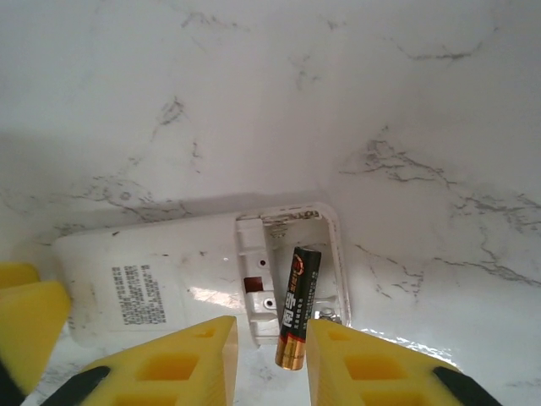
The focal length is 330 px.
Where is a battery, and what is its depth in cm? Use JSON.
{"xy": [296, 314], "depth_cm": 11.8}
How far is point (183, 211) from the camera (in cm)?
14.5
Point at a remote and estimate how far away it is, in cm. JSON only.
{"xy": [161, 283], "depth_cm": 13.2}
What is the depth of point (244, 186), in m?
0.136
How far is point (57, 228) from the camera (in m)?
0.166
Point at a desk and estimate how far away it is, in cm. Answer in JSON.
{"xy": [254, 85], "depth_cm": 12.9}
